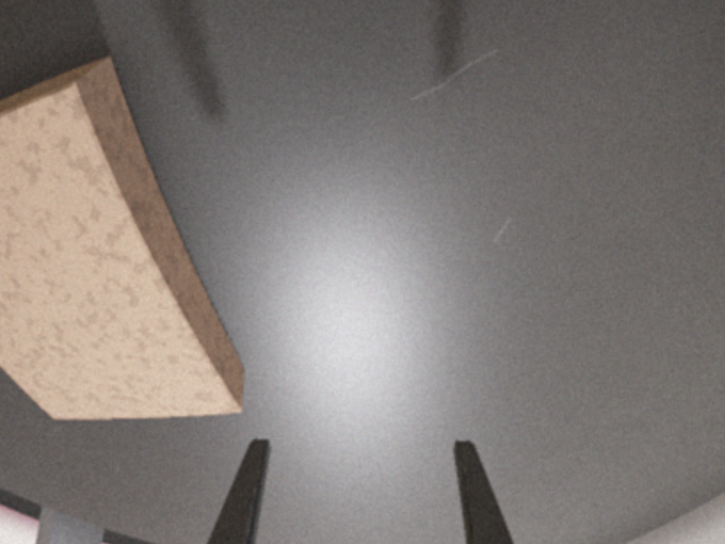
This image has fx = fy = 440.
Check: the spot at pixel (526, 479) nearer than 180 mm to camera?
no
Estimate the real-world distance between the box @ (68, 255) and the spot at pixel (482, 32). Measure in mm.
123 mm
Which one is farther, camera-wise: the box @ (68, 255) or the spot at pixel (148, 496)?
the spot at pixel (148, 496)
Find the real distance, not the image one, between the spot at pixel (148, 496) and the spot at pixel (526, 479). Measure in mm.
306 mm
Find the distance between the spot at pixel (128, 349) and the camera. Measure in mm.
130 mm
